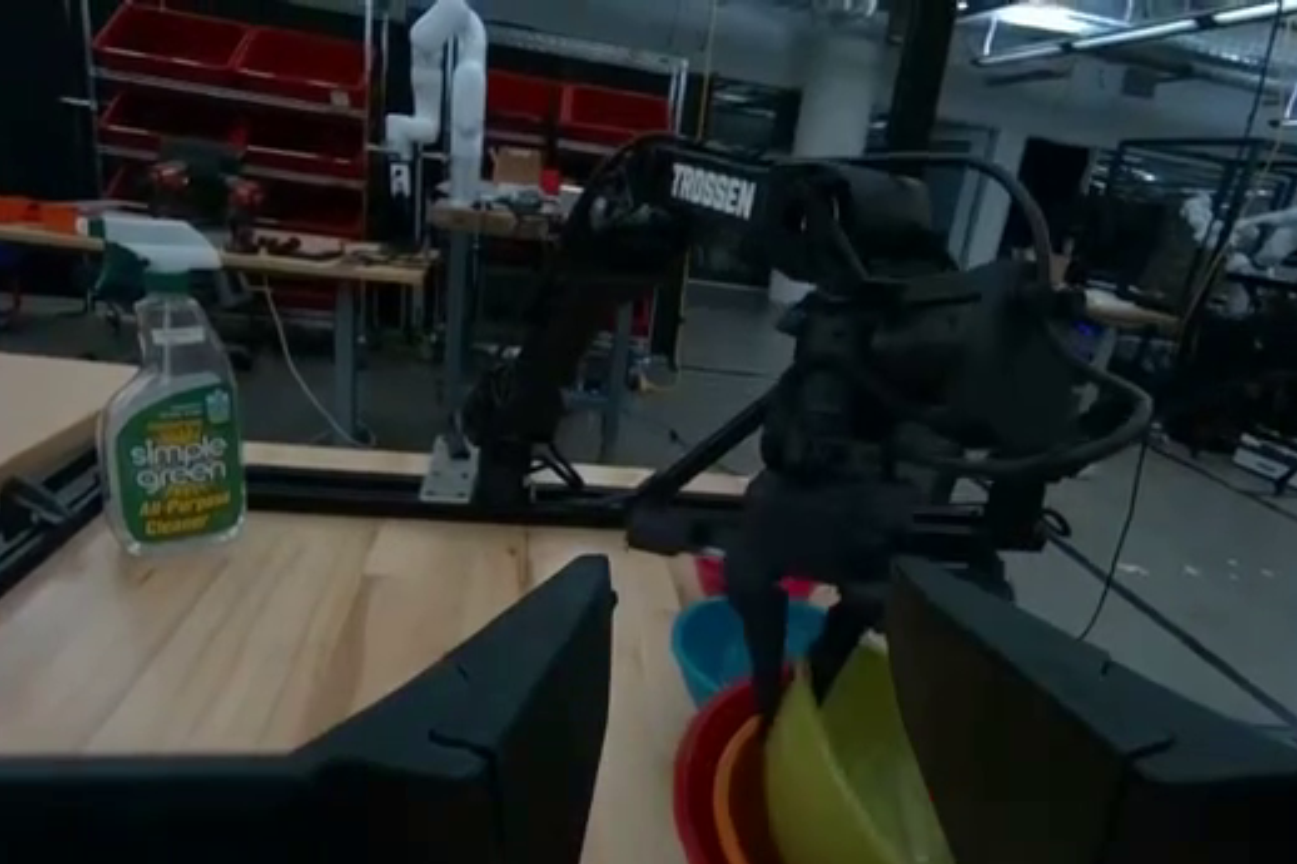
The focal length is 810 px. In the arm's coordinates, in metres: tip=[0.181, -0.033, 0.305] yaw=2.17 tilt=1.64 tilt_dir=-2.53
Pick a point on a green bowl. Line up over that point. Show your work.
Green bowl: pixel (857, 835)
Going straight down, the gripper lands: below the picture
Gap right in the picture: about 0.074 m
Gap up in the picture: about 0.156 m
Picture right, in the arm's axes = (cos(yaw), sin(yaw)) = (cos(2.17), sin(2.17)) = (-0.564, 0.826)
Picture up, in the arm's axes = (-sin(yaw), cos(yaw)) = (-0.826, -0.564)
Move = gap right * picture right + gap up * picture up = 0.074 * (-0.564, 0.826) + 0.156 * (-0.826, -0.564) = (-0.171, -0.027) m
Goal = tip + move = (0.181, -0.033) + (-0.171, -0.027) = (0.010, -0.060) m
Length of the move = sqrt((-0.171)^2 + (-0.027)^2) = 0.173 m
Lined up before the move (within 0.02 m)? 0.173 >= 0.02, so no
